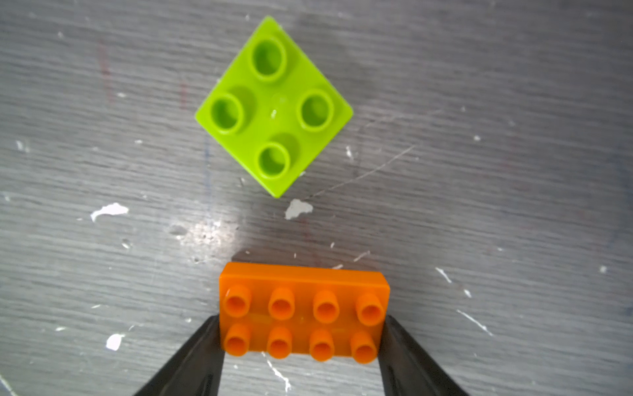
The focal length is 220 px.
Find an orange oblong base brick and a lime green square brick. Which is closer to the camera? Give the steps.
Orange oblong base brick: at (315, 311), depth ≈ 7.8 cm
Lime green square brick: at (273, 112), depth ≈ 5.8 cm
Comparison: 5.8 < 7.8
Closer to the camera: lime green square brick
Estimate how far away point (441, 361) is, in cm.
9.8
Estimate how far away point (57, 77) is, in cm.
7.7
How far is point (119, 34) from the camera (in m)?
0.073
